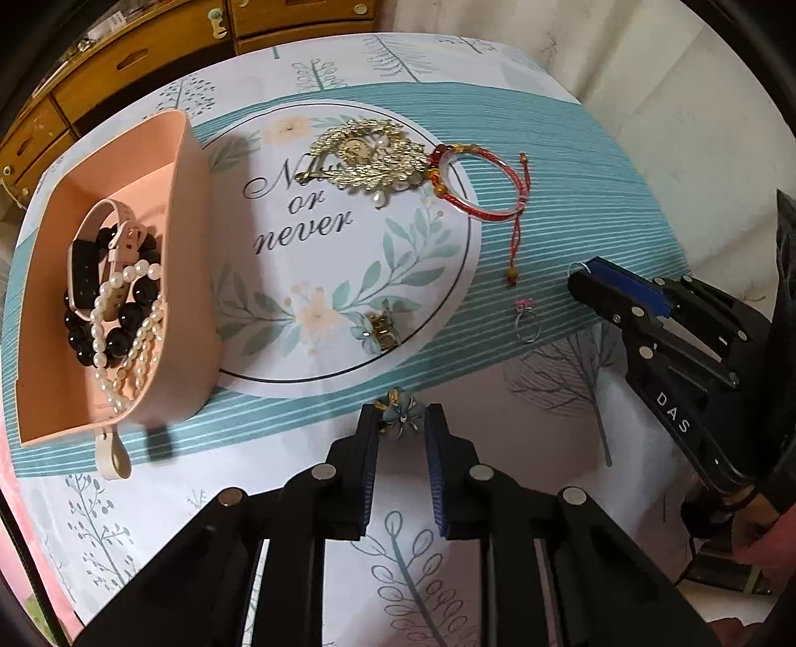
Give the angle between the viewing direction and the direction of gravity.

17 deg.

